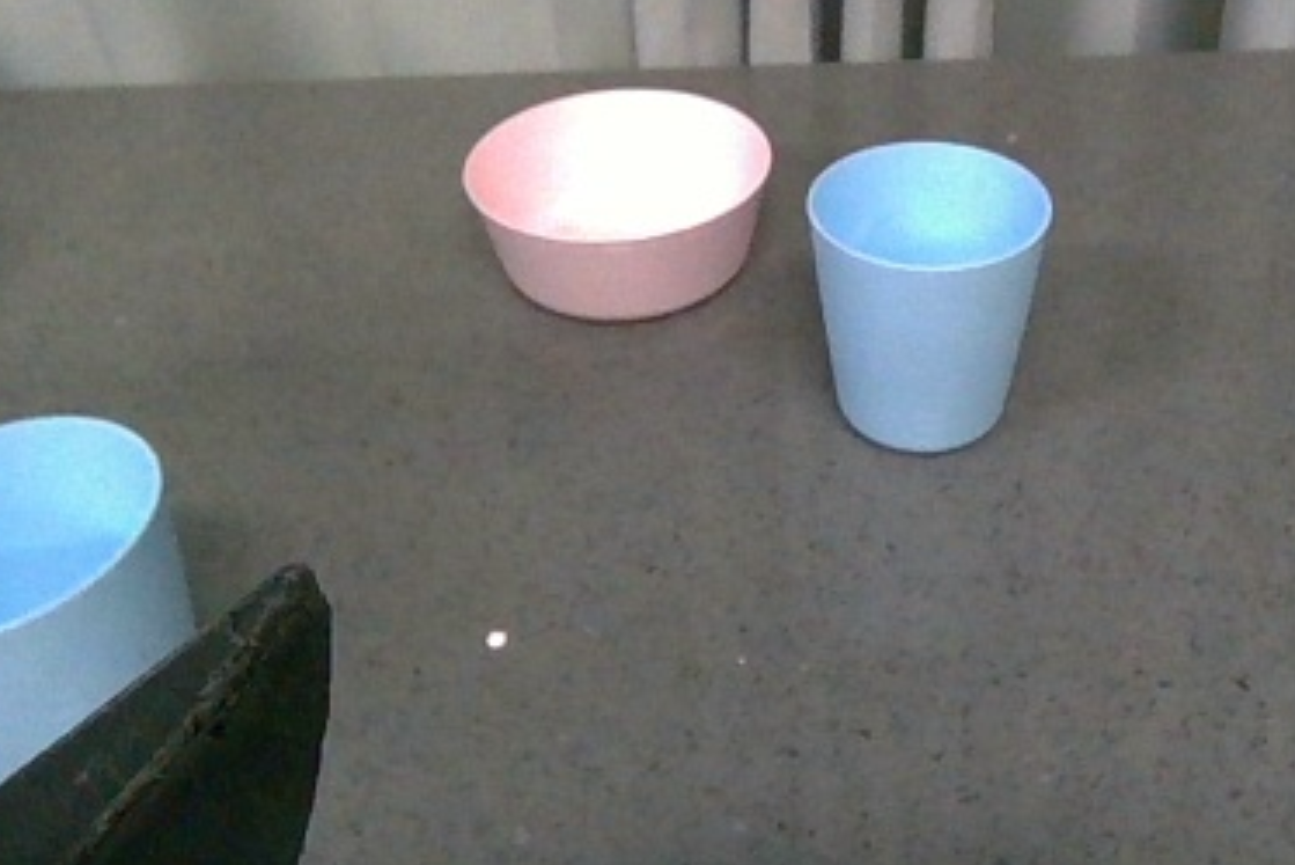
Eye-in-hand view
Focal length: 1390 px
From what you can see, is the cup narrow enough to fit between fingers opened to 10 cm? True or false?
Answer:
True.
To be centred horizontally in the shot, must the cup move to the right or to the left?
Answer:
Left.
